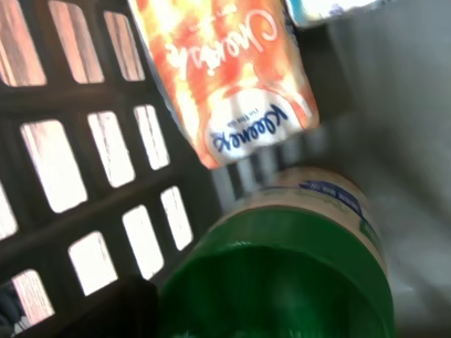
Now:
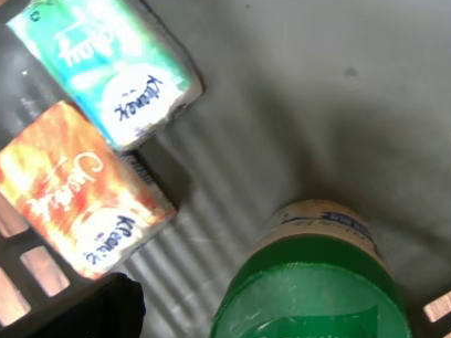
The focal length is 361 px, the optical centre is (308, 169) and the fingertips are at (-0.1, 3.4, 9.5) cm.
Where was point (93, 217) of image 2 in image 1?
[240, 94]
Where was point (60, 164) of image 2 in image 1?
[224, 13]
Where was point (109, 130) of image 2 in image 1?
out of view
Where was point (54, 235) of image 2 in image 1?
[183, 100]
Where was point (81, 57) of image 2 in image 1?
out of view
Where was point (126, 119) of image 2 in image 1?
out of view
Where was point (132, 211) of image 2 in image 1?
[291, 104]
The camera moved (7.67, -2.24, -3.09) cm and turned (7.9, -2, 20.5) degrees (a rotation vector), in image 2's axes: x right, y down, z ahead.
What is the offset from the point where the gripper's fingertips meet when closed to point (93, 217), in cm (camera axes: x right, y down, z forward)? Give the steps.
Same point in image 1: (240, 94)
Lens distortion: small
With the camera's turn undone = (240, 94) rotated by (-7.9, 2, -20.5) degrees = (241, 170)
Parallax in x = 241 − 93 = 148 px
Pixels from centre = 241 − 308 = -67 px
Depth = (focal length × move right − pixels from centre × move ahead) / parallax = (361 × 7.67 − (-67) × (-3.09)) / 148 = (2768.87 − 207.03) / 148 = 2561.84 / 148 = 17.3 cm
Right of the camera = (x − centre x) × depth / focal length = (93 − 308) × 17.3 / 361 = -10.3 cm
Down from the camera = (y − centre y) × depth / focal length = (217 − 169) × 17.3 / 361 = 2.3 cm
Offset = (right, down, depth) − fingertips = (-10.3, 2.3, 17.3) − (-0.1, 3.4, 9.5) = (-10.2, -1.1, 7.8) cm
Between the fingers? no
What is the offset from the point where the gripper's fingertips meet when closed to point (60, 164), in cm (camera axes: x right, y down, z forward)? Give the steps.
Same point in image 1: (224, 13)
Lens distortion: small
With the camera's turn undone = (224, 13) rotated by (-7.9, 2, -20.5) degrees = (202, 104)
Parallax in x = 202 − 60 = 142 px
Pixels from centre = 202 − 308 = -106 px
Depth = (focal length × move right − pixels from centre × move ahead) / parallax = (361 × 7.67 − (-106) × (-3.09)) / 142 = (2768.87 − 327.54) / 142 = 2441.33 / 142 = 17.2 cm
Right of the camera ≈ -12.0 cm
Down from the camera ≈ -0.3 cm
Offset = (right, down, depth) − fingertips = (-12.0, -0.3, 17.2) − (-0.1, 3.4, 9.5) = (-11.9, -3.7, 7.7) cm
Between the fingers? no
